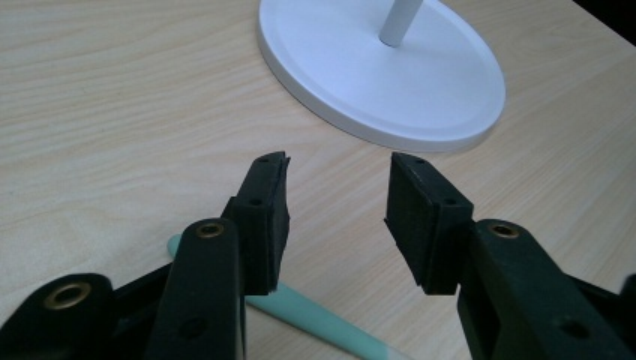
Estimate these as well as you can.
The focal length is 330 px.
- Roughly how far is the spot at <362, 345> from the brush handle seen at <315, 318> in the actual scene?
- 2.3 cm.
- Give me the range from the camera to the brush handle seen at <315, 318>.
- 14.0 cm.
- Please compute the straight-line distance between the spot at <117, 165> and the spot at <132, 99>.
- 4.4 cm.
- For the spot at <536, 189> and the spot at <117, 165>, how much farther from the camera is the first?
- 7.2 cm.
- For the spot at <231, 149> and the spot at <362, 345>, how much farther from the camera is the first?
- 4.2 cm.
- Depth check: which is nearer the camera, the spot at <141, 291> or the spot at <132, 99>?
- The spot at <141, 291>.
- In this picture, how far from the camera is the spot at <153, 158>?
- 16.7 cm.
